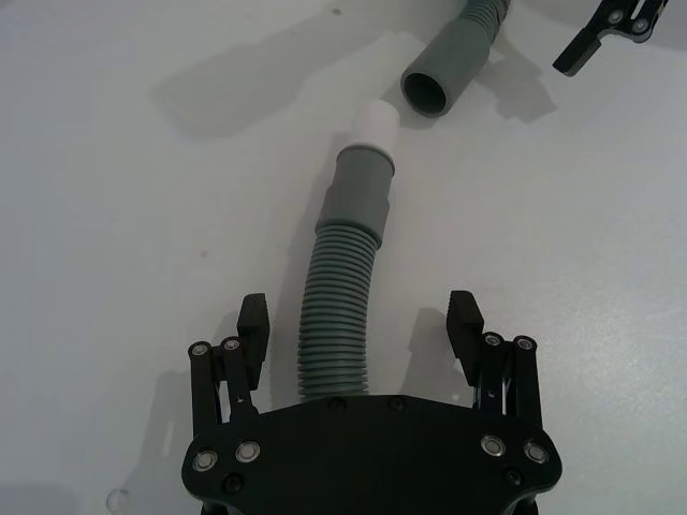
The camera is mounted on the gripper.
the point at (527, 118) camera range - 0.243 metres.
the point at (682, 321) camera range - 0.197 metres.
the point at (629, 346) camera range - 0.186 metres.
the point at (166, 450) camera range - 0.155 metres.
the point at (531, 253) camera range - 0.200 metres.
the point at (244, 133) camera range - 0.214 metres.
